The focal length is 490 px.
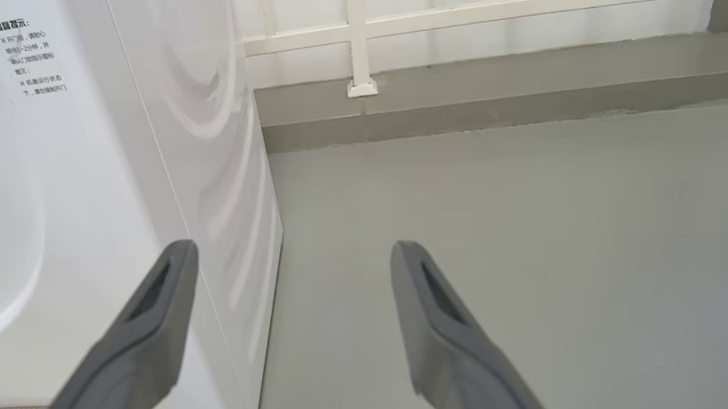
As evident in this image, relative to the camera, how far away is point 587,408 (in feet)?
1.850

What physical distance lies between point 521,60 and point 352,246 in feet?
2.240

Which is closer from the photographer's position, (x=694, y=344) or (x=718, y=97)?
(x=694, y=344)

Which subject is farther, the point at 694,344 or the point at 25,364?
the point at 694,344

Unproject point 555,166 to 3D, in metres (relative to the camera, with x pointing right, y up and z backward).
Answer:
(0.333, 0.070, -0.945)

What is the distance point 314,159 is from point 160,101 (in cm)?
69.9

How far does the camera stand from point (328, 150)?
107.8 centimetres

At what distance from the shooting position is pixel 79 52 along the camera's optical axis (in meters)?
0.257

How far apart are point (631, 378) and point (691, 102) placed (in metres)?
0.689

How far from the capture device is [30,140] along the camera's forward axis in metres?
0.285

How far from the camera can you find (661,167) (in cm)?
89.5

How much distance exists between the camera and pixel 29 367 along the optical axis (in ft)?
1.353

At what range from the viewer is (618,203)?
837mm

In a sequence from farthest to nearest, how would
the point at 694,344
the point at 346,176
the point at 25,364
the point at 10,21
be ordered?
1. the point at 346,176
2. the point at 694,344
3. the point at 25,364
4. the point at 10,21

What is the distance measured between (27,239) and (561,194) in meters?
0.784

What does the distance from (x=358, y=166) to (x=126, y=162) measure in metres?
0.728

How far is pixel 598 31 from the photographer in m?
1.201

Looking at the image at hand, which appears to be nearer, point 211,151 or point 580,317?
point 211,151

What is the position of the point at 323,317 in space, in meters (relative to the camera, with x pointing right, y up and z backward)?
(-0.060, -0.158, -0.694)

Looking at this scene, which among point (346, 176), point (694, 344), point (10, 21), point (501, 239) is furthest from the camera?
point (346, 176)

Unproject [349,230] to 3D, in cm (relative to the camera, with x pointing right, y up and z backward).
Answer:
(-3.0, -4.4, -84.5)

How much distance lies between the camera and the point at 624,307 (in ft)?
2.200

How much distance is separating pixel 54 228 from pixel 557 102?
38.56 inches
